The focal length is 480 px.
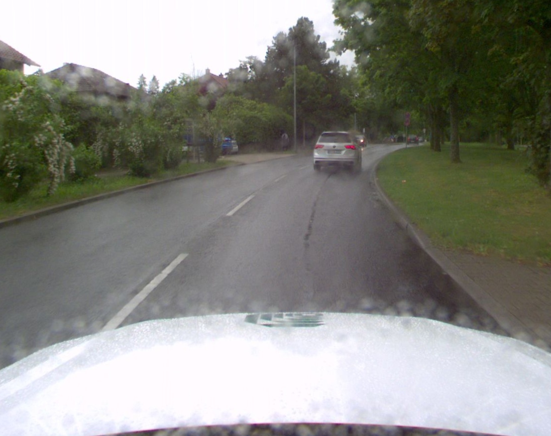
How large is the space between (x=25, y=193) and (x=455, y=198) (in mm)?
9121

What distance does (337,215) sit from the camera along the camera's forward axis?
29.8 feet

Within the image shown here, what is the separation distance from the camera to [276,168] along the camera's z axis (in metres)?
21.1

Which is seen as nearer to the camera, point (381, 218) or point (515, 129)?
point (381, 218)

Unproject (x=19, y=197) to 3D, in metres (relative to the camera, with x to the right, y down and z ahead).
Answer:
(-5.34, -0.47, 10.20)

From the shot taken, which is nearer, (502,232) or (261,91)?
(502,232)

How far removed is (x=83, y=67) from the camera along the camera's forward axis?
4616 cm

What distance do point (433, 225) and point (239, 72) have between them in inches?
1889

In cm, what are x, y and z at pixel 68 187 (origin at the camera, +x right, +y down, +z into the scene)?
(-516, -80, 1218)

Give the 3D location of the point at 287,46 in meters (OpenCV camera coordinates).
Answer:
(1.33, -17.69, 48.14)

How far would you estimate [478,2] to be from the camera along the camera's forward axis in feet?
27.6

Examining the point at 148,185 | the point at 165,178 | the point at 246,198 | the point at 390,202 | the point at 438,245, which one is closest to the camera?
the point at 438,245

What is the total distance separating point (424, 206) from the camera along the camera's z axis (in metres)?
9.49

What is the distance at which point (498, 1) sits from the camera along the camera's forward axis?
26.7 ft

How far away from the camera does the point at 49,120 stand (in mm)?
10932

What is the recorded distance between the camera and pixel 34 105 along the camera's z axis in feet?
33.7

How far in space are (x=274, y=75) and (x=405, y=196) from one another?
39.8 metres

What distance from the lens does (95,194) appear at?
11.5m

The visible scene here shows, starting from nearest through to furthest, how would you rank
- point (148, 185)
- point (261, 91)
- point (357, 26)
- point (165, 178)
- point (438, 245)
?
point (438, 245), point (148, 185), point (165, 178), point (357, 26), point (261, 91)

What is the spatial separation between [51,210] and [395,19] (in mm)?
11699

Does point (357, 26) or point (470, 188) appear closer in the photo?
point (470, 188)

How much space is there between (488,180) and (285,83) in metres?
36.2

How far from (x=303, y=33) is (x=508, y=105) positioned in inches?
1044
